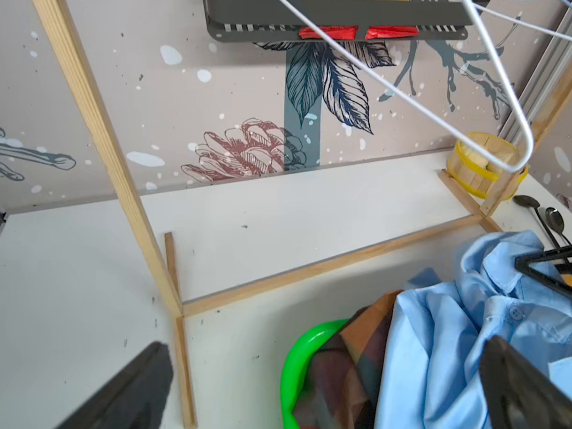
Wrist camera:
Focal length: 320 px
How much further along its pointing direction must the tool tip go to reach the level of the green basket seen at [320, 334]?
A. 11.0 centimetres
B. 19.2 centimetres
B
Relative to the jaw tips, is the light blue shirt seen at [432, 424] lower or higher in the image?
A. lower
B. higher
A
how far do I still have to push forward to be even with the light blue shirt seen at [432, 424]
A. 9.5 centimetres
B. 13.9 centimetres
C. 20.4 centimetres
A
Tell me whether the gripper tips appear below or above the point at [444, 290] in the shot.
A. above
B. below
B
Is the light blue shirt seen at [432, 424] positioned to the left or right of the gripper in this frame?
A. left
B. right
B
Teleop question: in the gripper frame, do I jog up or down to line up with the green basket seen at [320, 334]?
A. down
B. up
A
